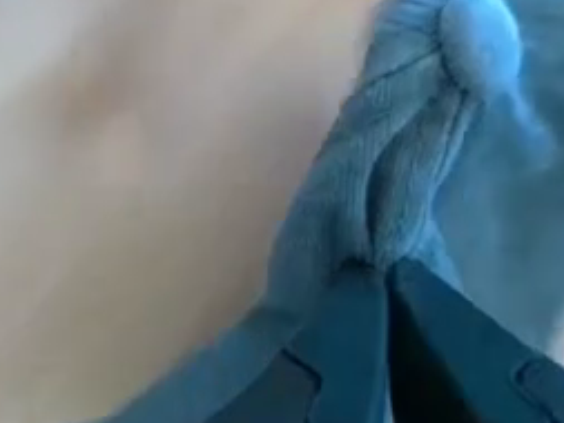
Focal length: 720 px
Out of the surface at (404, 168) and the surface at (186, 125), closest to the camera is the surface at (404, 168).
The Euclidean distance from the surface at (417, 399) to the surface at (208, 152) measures 0.188 meters.
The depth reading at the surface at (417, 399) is 0.076 meters.
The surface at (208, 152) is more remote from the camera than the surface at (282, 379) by 0.187 meters.
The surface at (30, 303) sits 0.222 meters from the camera.
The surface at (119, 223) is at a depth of 0.238 meters.
